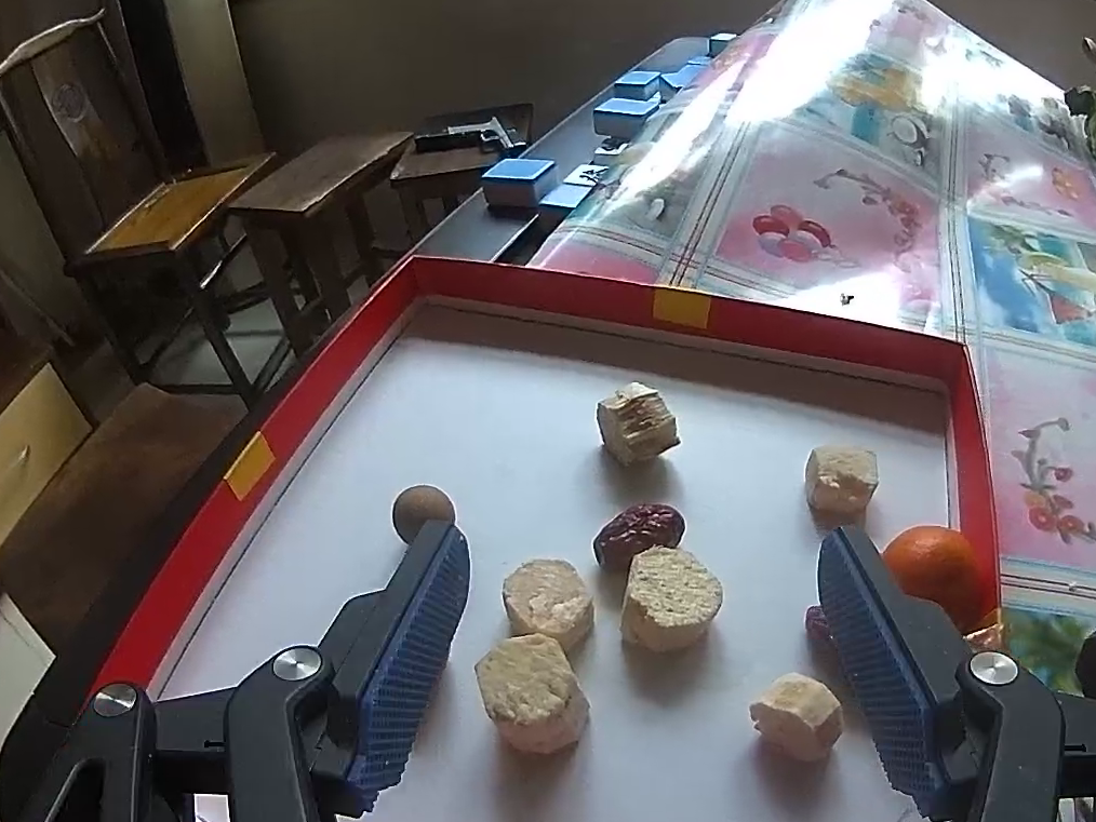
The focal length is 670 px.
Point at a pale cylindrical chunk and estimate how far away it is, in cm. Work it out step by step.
Pixel: (550, 600)
Edges: (502, 586), (593, 614)
Span in the image = √((593 − 502)² + (614 − 586)²) = 95 px
True span ≈ 2.8 cm
Distance = focal length × true span / span in the image = 670 × 2.8 / 95 = 19.7 cm
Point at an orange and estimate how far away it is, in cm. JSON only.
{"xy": [934, 566], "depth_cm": 18.0}
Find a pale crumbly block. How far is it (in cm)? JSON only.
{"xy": [532, 698], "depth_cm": 15.7}
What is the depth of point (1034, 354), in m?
0.30
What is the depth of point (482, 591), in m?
0.21
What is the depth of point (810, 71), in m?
0.46
